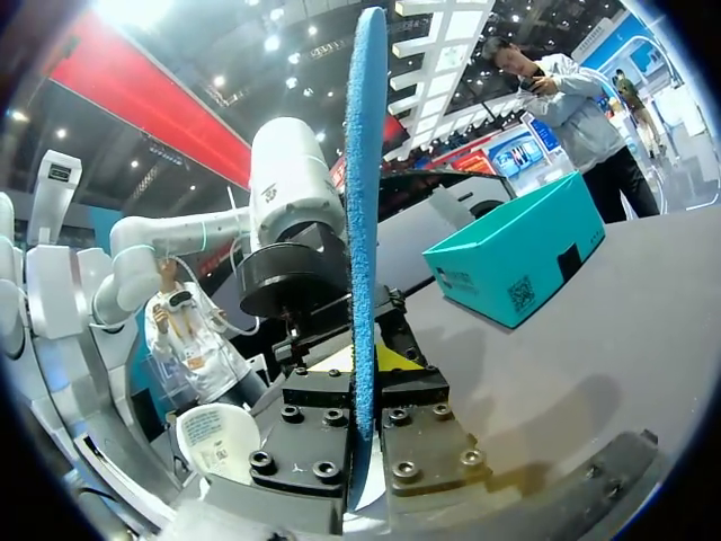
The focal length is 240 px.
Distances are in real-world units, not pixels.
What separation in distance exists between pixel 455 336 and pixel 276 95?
19.519 feet

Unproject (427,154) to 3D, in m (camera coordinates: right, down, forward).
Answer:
(1.796, -3.047, 6.350)

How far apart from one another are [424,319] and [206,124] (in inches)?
229.13

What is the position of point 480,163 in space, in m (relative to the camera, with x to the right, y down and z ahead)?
(3.257, -2.716, 5.863)

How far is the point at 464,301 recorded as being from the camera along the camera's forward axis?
47.7 centimetres

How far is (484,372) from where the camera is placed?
249 mm

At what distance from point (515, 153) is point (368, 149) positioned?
23.854ft

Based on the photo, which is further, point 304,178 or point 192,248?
point 192,248

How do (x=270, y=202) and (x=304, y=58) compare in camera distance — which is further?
(x=304, y=58)

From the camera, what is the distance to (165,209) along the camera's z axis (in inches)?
185.86

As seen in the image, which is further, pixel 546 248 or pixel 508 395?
pixel 546 248

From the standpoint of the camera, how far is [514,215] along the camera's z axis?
57.4 cm

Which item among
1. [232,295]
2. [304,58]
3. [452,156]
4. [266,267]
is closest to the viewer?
[266,267]

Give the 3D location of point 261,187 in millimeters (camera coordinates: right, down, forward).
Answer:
(-109, -76, 227)

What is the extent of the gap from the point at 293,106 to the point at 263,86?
3.212ft

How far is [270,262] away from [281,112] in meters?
6.103

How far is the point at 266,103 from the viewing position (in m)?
4.330

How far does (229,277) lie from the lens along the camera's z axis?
2.751 metres

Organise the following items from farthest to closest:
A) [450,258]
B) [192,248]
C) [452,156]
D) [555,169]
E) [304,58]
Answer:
[452,156] → [555,169] → [304,58] → [192,248] → [450,258]

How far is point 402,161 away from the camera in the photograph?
6.416 metres

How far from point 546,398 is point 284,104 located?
6191 mm

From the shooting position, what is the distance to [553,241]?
288 millimetres

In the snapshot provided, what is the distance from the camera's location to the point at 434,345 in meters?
0.411
